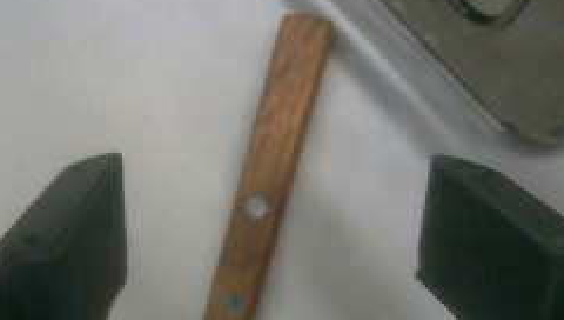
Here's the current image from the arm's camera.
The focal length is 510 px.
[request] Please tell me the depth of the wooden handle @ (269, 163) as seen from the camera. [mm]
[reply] Approx. 145 mm.
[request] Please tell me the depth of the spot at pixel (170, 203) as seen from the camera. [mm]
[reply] Approx. 155 mm.
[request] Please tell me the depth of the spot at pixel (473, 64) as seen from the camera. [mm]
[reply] Approx. 144 mm.
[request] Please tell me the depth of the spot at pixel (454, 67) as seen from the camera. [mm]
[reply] Approx. 153 mm.
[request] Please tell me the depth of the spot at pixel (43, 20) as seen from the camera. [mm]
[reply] Approx. 170 mm.
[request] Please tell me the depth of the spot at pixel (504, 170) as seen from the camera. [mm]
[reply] Approx. 154 mm.
